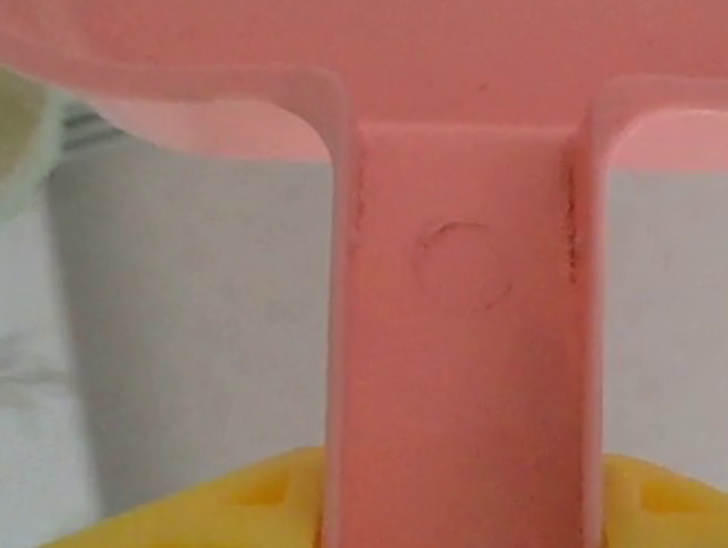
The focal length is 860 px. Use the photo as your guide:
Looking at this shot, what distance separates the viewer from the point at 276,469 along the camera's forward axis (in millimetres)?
89

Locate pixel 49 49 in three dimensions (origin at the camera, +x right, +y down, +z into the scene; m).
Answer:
(-0.032, -0.023, 0.090)

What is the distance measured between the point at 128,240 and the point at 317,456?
0.76 metres

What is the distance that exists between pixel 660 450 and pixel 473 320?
639 millimetres

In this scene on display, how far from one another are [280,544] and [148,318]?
0.75 m

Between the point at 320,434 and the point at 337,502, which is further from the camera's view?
the point at 320,434

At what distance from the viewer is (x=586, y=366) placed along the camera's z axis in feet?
0.27

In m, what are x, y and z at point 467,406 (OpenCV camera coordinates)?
(0.010, 0.013, 0.084)

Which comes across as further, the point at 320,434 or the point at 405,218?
the point at 320,434

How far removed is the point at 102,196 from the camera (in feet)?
2.71

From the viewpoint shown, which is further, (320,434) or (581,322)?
(320,434)

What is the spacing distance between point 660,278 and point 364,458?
639 millimetres

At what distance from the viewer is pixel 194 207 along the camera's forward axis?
2.618 ft

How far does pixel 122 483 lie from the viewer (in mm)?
800

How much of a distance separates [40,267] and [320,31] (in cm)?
66.0

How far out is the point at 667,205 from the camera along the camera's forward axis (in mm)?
677

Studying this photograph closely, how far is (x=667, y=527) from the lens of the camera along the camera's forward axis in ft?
0.24

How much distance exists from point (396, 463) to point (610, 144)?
37 mm

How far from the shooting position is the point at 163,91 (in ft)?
0.28

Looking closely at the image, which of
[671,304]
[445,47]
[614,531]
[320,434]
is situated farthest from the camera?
[320,434]

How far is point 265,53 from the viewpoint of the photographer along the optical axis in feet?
0.41

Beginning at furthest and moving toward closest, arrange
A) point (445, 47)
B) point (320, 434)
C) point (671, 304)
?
point (320, 434), point (671, 304), point (445, 47)

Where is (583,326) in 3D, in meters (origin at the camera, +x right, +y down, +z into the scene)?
(0.022, 0.005, 0.083)
